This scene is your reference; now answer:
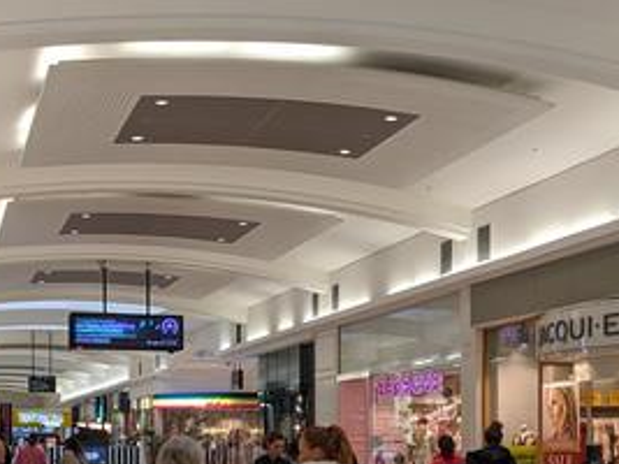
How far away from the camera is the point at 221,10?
33.3 ft

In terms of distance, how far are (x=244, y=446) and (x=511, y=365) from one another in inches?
588

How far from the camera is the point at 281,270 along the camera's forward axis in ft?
82.1

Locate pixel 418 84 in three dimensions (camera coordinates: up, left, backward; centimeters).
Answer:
(137, -101, -1251)

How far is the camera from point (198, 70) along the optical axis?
12.1 m

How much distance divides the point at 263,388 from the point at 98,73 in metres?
21.6

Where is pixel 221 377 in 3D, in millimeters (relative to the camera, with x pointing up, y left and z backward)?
(-4117, 2505, -37518)

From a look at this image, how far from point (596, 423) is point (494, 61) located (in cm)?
720

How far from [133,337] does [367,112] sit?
12305 millimetres

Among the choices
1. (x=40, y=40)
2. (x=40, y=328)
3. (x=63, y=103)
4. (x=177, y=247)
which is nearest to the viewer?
(x=40, y=40)

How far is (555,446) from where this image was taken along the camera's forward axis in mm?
17514

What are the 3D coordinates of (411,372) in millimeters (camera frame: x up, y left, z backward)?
(-2328, -1687, -22047)

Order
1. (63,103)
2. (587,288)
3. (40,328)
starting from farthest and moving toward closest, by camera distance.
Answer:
(40,328)
(587,288)
(63,103)

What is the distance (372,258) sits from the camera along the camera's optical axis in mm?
23027

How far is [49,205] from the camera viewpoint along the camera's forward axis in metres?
18.9

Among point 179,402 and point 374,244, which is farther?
point 179,402

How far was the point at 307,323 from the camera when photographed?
2630cm

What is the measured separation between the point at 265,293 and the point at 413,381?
800 centimetres

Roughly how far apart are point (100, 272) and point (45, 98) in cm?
1366

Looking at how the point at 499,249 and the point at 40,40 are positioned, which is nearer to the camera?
the point at 40,40

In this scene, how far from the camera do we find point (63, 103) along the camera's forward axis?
13.0 metres

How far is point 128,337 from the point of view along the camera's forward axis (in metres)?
24.8

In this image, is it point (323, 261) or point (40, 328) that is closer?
point (323, 261)
